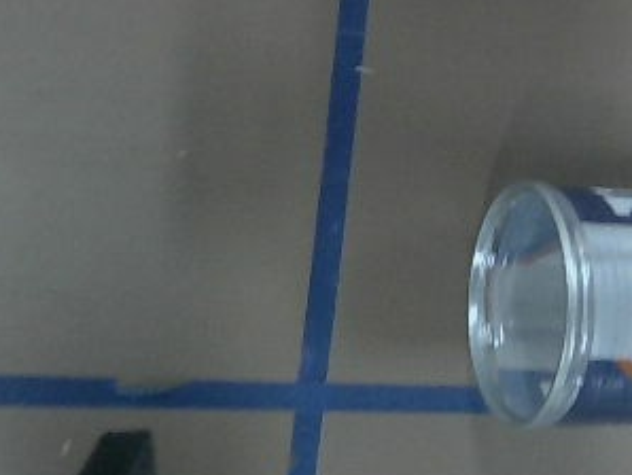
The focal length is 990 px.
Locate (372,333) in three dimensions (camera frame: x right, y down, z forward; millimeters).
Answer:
(19, 33, 340)

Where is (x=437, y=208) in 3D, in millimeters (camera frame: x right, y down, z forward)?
(42, -10, 338)

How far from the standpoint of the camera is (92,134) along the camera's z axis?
1.021 ft

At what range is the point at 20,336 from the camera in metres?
0.316

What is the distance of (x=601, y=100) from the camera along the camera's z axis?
0.345 metres

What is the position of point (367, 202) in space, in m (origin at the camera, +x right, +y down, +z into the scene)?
(0.018, -0.012, 0.333)

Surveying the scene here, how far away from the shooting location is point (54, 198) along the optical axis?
1.023ft

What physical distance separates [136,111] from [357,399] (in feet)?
0.399

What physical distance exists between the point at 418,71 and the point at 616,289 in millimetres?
100

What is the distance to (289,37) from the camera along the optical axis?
319mm

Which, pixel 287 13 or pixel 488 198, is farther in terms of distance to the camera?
pixel 488 198

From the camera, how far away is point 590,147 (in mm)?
347

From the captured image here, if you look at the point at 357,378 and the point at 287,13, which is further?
the point at 357,378

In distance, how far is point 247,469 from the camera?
33.8 cm

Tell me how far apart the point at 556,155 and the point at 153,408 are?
0.531 ft

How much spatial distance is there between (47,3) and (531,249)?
0.555 feet

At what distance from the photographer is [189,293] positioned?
1.065 feet

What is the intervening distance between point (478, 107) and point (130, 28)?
0.117m

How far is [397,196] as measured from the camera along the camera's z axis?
33.4 centimetres

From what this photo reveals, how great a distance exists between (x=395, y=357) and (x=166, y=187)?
9.7 centimetres
